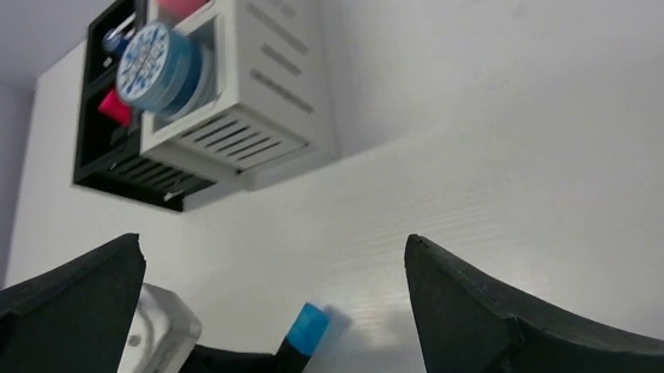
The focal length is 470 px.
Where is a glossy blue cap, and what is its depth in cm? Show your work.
Position in the image: (306, 334)
Endpoints: (297, 349), (319, 310)
Apparent size = √((319 - 297)² + (349 - 310)²) = 45 px
Real size ≈ 3.4 cm
Depth = focal length × real size / apparent size = 470 × 3.4 / 45 = 35.5 cm
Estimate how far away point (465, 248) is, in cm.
32.4
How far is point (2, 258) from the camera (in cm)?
84.0
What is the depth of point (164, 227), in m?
0.541
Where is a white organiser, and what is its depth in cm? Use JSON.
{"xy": [269, 118], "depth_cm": 34.1}
